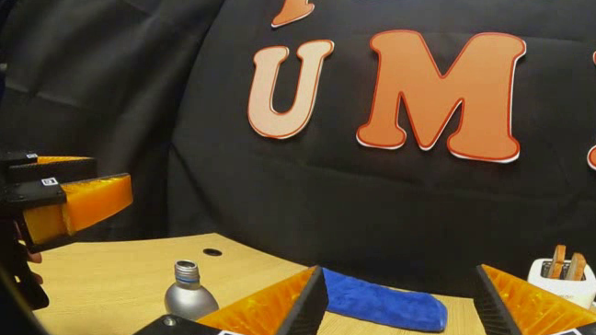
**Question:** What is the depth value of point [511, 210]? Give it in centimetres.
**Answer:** around 46.6 cm

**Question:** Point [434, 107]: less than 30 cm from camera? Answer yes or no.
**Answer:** no

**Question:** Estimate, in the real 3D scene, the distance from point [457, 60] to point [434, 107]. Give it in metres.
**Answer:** around 0.136 m

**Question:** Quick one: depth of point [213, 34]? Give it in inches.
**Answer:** around 45.9 in

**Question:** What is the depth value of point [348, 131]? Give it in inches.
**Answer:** around 27.8 in

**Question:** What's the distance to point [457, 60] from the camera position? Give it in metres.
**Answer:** around 0.534 m

